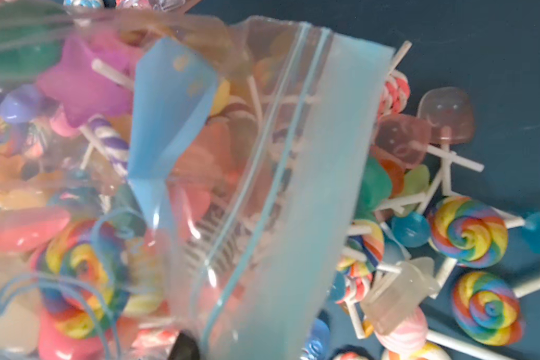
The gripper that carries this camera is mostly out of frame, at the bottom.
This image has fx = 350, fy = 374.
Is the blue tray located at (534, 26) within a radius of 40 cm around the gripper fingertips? yes
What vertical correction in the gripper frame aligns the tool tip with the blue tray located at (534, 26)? up 6.5 cm
